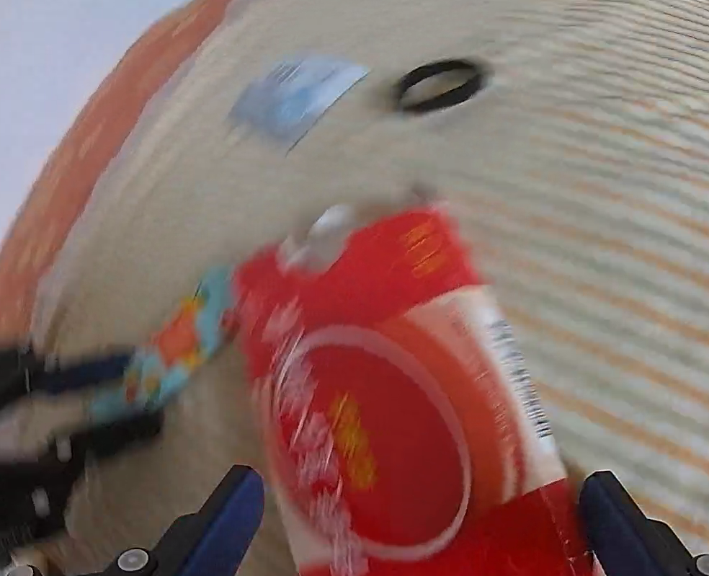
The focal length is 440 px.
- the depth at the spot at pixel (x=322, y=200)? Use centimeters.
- That's 19.2 centimeters.
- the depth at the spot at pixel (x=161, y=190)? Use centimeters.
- That's 27.1 centimeters.
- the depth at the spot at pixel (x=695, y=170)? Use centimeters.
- That's 12.2 centimeters.
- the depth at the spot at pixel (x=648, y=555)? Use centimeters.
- That's 5.8 centimeters.
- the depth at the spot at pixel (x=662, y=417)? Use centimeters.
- That's 9.9 centimeters.
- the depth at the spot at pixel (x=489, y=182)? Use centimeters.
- That's 15.7 centimeters.
